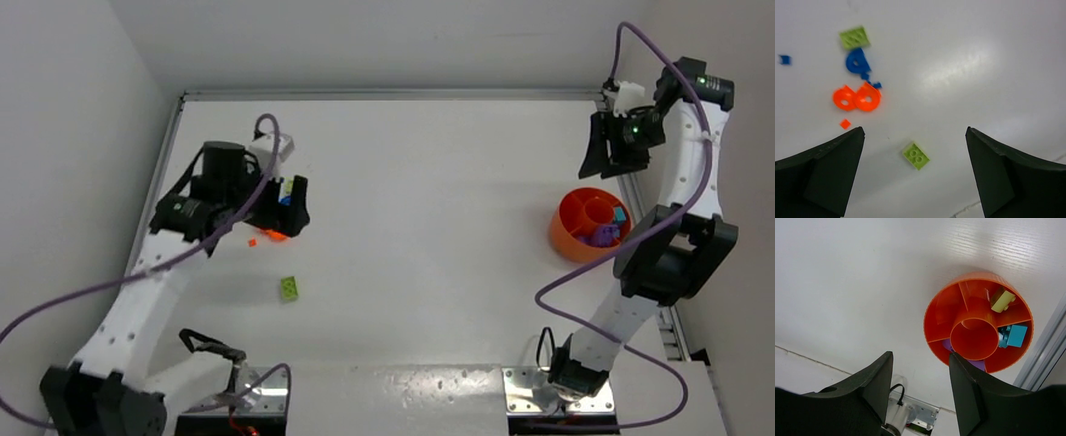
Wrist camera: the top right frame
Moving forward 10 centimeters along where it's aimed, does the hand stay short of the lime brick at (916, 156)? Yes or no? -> no
